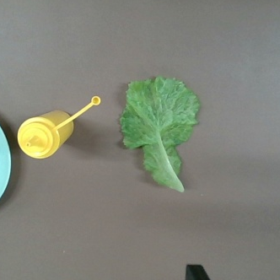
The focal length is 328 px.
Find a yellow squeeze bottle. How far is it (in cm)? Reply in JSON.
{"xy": [42, 135], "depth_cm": 35.3}
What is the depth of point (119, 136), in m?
0.50
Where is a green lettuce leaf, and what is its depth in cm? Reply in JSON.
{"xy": [158, 122], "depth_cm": 47.7}
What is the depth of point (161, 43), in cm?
47.6
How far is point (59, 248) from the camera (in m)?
0.54
